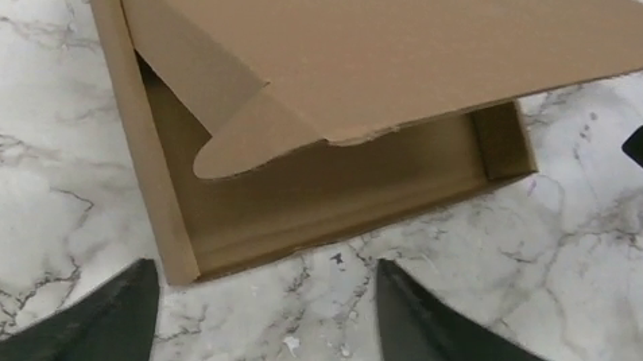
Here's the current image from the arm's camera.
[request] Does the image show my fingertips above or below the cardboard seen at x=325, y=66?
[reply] below
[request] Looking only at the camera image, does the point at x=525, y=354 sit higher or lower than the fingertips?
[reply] lower
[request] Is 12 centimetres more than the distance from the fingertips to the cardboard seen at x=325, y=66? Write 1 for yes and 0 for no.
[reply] 1
